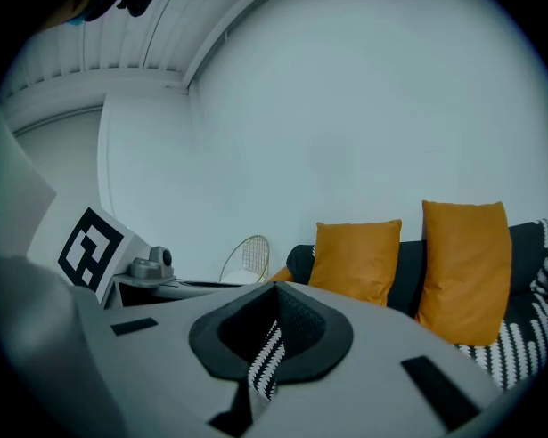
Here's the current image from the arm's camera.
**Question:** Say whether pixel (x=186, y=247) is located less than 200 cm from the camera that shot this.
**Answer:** yep

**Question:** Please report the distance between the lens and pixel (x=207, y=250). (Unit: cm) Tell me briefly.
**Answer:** The camera is separated from pixel (x=207, y=250) by 126.9 cm.

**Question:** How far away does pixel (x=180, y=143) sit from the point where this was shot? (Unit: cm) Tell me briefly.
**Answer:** From where the picture was taken, pixel (x=180, y=143) is about 112.7 cm away.

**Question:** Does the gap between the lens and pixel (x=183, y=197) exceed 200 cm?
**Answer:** nope

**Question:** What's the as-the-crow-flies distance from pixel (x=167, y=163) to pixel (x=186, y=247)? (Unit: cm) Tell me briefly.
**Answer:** The distance of pixel (x=167, y=163) from pixel (x=186, y=247) is about 83.5 cm.

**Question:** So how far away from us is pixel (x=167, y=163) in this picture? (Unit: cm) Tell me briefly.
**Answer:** The z-distance from the camera to pixel (x=167, y=163) is 104.0 cm.

